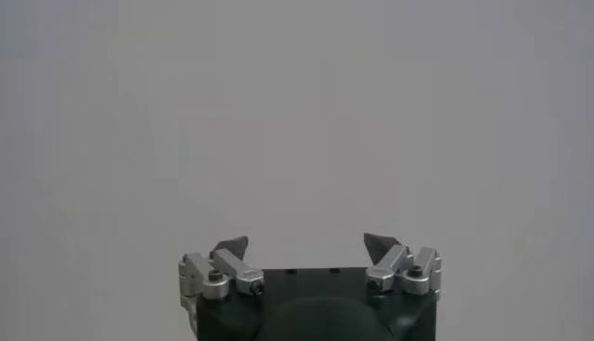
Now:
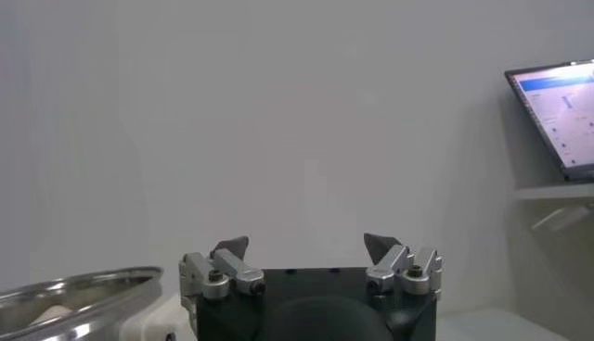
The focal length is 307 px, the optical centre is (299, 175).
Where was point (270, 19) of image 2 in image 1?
[379, 72]
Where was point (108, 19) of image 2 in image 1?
[213, 75]
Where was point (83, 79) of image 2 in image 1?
[186, 132]
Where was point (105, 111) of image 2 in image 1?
[199, 166]
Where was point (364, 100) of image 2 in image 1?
[496, 179]
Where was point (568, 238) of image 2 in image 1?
out of view
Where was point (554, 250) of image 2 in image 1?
out of view
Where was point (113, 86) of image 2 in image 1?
[210, 141]
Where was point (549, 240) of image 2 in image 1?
out of view
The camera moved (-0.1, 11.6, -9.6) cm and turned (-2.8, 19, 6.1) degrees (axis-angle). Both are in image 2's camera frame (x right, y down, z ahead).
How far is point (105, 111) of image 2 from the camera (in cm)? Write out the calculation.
In image 1: (199, 166)
Lens distortion: small
With the camera's turn undone = (199, 166) rotated by (2.8, -19, -6.1) degrees = (66, 167)
Parallax in y = 167 − 111 = 56 px
Pixels from centre = 167 − 175 = -8 px
Depth = (focal length × move down − pixels from centre × move ahead) ÷ parallax = (307 × 11.6 − (-8) × (-9.6)) ÷ 56 = (3561.2 − 76.8) ÷ 56 = 3484.4 ÷ 56 = 62.2 cm
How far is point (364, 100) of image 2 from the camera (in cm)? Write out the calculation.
In image 1: (496, 179)
Lens distortion: small
With the camera's turn undone = (496, 179) rotated by (2.8, -19, -6.1) degrees = (373, 151)
Parallax in y = 151 − 100 = 51 px
Pixels from centre = 151 − 175 = -24 px
Depth = (focal length × move down − pixels from centre × move ahead) ÷ parallax = (307 × 11.6 − (-24) × (-9.6)) ÷ 51 = (3561.2 − 230.4) ÷ 51 = 3330.8 ÷ 51 = 65.3 cm
